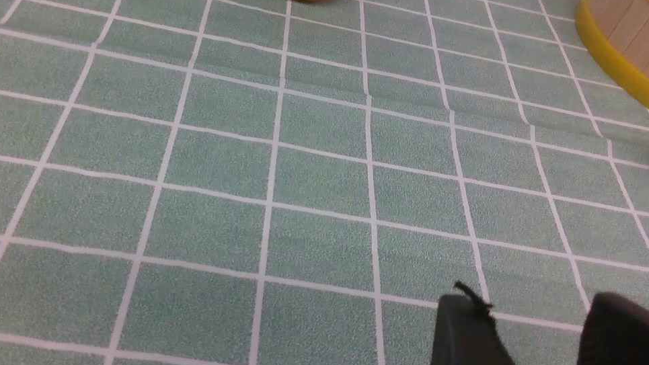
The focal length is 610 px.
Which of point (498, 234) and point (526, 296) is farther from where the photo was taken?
point (498, 234)

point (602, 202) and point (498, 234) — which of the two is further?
point (602, 202)

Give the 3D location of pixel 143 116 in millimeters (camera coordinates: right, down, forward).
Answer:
(-87, -32, 288)

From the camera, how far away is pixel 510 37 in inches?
16.92

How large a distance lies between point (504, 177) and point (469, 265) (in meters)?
0.069

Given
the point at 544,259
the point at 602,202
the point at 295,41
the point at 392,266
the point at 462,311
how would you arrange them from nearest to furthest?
1. the point at 462,311
2. the point at 392,266
3. the point at 544,259
4. the point at 602,202
5. the point at 295,41

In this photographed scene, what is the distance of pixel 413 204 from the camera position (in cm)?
29.4

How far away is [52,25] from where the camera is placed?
0.316 m

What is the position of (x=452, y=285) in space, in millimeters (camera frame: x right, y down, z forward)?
(56, 45, 267)

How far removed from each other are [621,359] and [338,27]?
0.313 metres

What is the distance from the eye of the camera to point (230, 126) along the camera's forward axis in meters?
0.298

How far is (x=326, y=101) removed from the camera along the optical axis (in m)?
0.331

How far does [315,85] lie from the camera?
1.110ft

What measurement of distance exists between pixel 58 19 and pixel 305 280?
199mm

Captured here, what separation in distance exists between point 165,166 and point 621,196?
9.56 inches

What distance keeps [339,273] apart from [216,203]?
0.061 meters

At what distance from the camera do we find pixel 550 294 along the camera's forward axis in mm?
278

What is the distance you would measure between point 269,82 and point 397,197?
9.6 cm

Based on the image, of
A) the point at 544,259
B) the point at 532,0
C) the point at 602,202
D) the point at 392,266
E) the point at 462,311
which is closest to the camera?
the point at 462,311

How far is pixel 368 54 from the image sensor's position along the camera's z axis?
373 millimetres

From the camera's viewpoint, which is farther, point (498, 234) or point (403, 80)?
point (403, 80)

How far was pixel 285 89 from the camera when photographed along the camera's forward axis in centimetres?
32.9

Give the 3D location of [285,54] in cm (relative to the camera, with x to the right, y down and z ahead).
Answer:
(-2.3, -7.4, 35.1)
